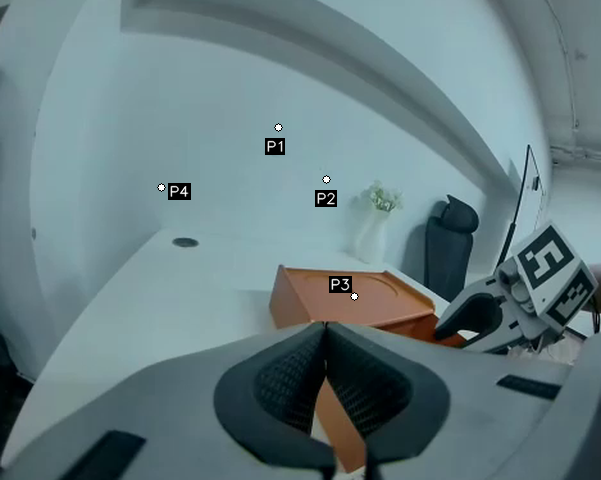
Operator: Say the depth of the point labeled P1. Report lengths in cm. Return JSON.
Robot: {"answer_cm": 58.2}
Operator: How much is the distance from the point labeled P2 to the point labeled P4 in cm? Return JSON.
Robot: {"answer_cm": 55.2}
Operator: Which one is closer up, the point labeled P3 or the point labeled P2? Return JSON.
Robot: {"answer": "point labeled P3"}
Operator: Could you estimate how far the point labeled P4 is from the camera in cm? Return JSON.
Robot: {"answer_cm": 53.0}
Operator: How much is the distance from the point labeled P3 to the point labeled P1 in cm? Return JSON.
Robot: {"answer_cm": 56.6}
